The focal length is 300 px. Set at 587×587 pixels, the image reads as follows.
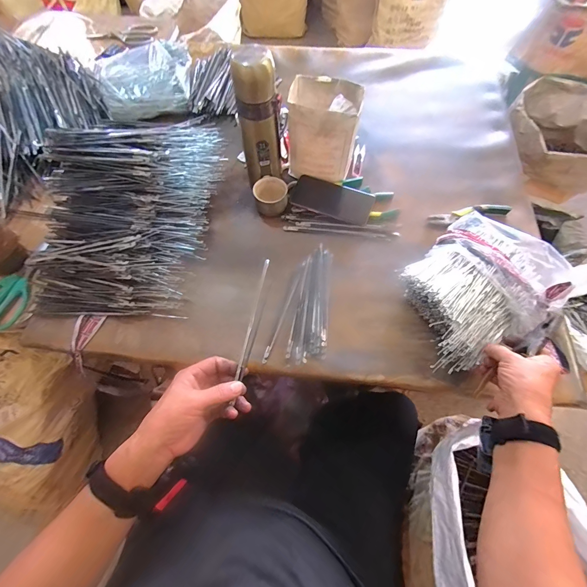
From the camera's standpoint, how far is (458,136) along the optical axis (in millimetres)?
691

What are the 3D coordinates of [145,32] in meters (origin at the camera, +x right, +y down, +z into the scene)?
(-0.421, -0.745, 0.864)

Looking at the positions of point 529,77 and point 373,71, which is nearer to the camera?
point 373,71

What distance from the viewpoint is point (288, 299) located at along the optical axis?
1.671 ft

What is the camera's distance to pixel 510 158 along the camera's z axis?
65.3cm

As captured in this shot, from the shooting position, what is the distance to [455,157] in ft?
2.19

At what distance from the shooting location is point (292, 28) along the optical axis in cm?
190.2

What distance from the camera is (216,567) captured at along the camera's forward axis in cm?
29.6

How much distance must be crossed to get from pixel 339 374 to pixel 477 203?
44.8 centimetres

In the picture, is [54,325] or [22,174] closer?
[54,325]

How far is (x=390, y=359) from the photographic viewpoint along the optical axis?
474mm

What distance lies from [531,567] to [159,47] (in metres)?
1.05

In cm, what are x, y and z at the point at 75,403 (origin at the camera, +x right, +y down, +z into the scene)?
(-52.3, 26.4, 72.6)

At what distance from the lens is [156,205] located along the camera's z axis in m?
0.51

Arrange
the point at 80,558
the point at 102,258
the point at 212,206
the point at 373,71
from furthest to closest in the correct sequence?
the point at 373,71
the point at 212,206
the point at 102,258
the point at 80,558

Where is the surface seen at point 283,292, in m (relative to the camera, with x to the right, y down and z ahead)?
(-0.017, -0.002, 0.517)

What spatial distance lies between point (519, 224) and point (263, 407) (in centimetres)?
75.9

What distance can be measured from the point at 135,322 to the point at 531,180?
1.25 m

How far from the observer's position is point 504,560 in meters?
0.28

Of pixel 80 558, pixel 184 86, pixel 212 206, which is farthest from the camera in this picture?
pixel 184 86

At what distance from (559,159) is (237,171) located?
100.1 cm
